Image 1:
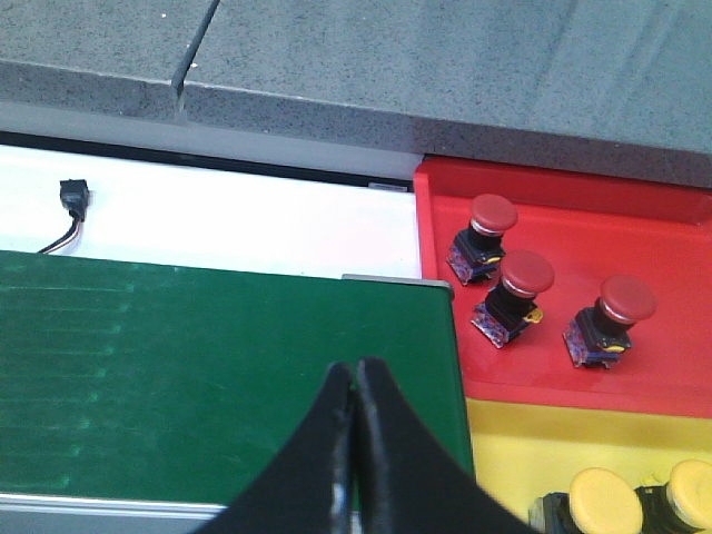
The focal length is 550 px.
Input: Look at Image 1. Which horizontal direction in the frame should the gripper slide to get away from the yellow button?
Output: left
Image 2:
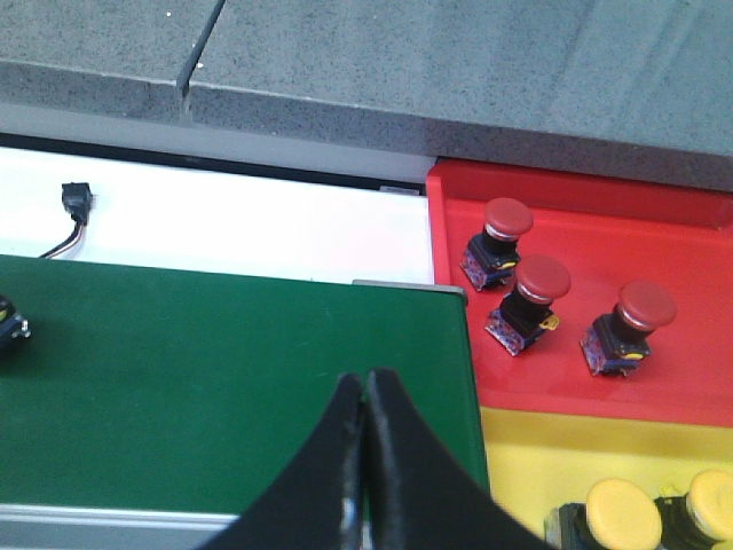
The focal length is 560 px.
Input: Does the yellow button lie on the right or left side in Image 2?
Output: right
